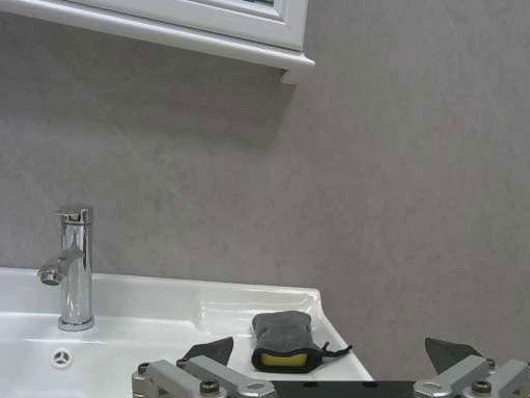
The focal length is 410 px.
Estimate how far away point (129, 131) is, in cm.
66.5
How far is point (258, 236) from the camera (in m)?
0.750
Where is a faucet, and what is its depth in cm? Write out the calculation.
Position in the image: (74, 231)
Opposite edges: (65, 207), (66, 330)
Size in the image = √((66 − 65)² + (330 − 207)²) = 123 px
Actual size ≈ 19.2 cm
Distance from the camera = focal length × actual size / size in the image = 410 × 19.2 / 123 = 64.0 cm
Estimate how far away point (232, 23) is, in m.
0.570
